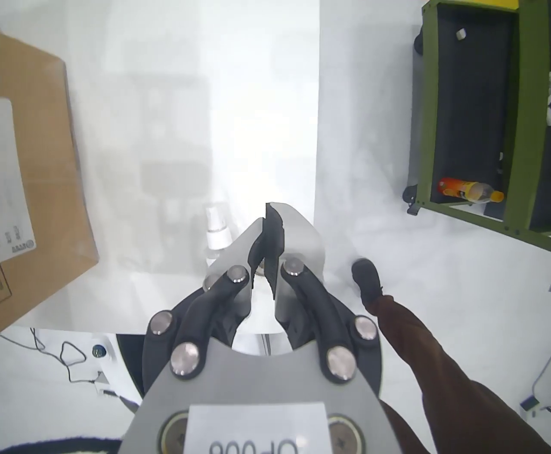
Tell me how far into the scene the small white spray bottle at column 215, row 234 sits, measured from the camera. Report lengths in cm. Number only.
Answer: 24.3
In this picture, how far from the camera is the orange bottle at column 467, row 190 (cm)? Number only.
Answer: 62.4
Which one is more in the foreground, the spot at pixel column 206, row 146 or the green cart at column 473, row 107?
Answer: spot at pixel column 206, row 146
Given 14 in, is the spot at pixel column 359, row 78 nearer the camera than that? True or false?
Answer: false
